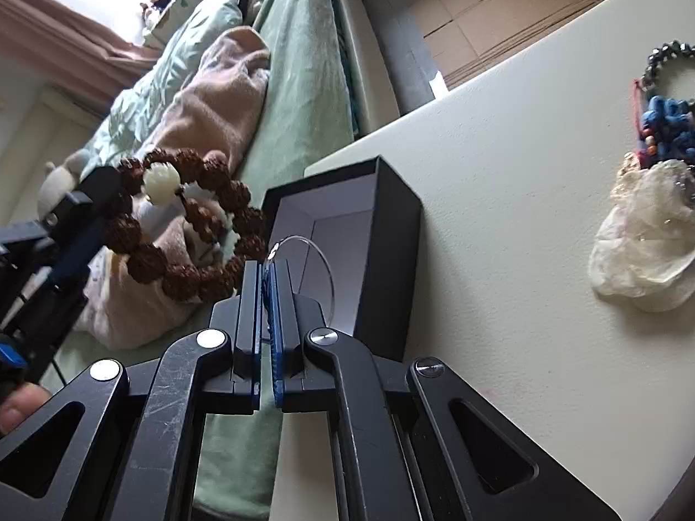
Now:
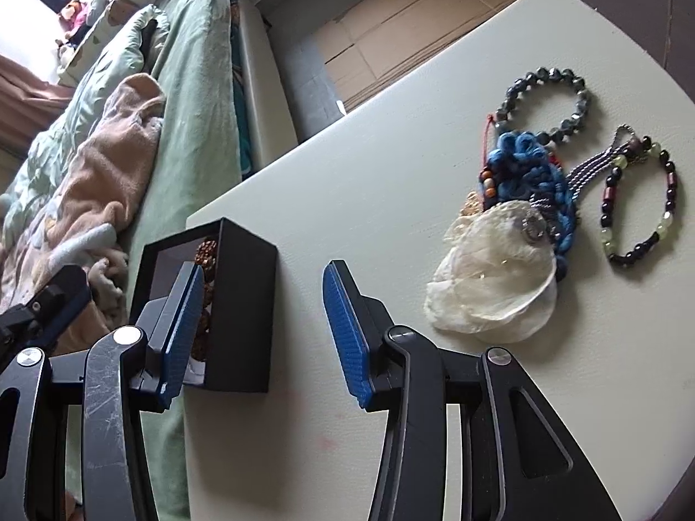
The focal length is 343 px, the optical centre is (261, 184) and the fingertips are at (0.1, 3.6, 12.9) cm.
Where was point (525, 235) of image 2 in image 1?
[683, 195]
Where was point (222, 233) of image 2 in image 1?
[378, 172]
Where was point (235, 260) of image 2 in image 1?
[387, 204]
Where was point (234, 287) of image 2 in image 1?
[387, 237]
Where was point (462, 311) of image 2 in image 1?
[629, 273]
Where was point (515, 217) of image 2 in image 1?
[675, 177]
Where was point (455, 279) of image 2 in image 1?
[623, 238]
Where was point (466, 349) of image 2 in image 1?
[622, 317]
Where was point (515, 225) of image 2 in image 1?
[675, 184]
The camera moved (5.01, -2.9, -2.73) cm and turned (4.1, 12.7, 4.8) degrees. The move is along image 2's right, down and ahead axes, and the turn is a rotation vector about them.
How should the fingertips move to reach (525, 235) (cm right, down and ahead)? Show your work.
Match in image 1: (683, 195)
Lens distortion: too large to triangulate
Depth by eye ≈ 12.6 cm
Right of the camera ≈ 12.7 cm
Down from the camera ≈ 2.4 cm
Offset = (right, down, depth) - fingertips = (12.7, 2.4, 12.6) - (0.1, 3.6, 12.9) = (12.6, -1.2, -0.3) cm
If I closed now, would that point be between the fingertips? no
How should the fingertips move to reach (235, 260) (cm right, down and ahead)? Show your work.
Match in image 1: (387, 204)
Lens distortion: too large to triangulate
Depth by eye ≈ 22.4 cm
Right of the camera = (x - centre x) * depth / focal length = (235 - 261) * 22.4 / 343 = -1.7 cm
Down from the camera = (y - centre y) * depth / focal length = (260 - 184) * 22.4 / 343 = 5.0 cm
Offset = (right, down, depth) - fingertips = (-1.7, 5.0, 22.4) - (0.1, 3.6, 12.9) = (-1.8, 1.4, 9.5) cm
If I closed now, would that point be between the fingertips? no
